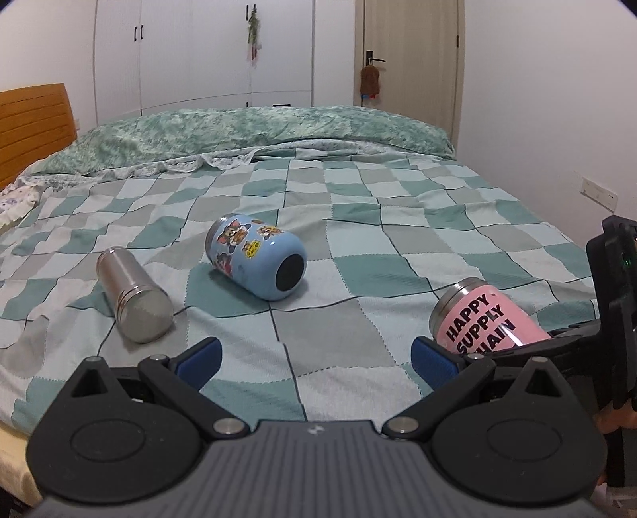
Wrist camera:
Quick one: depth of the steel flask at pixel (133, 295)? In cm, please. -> around 24.2 centimetres
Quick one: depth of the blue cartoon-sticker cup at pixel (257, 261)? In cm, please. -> around 30.1 centimetres
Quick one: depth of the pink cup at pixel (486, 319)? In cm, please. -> around 20.7 centimetres
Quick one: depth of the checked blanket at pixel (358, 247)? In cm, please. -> around 44.3 centimetres
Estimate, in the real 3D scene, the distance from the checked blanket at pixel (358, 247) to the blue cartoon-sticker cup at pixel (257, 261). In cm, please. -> around 18.9 centimetres
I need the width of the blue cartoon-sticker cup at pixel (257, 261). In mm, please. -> around 76 millimetres
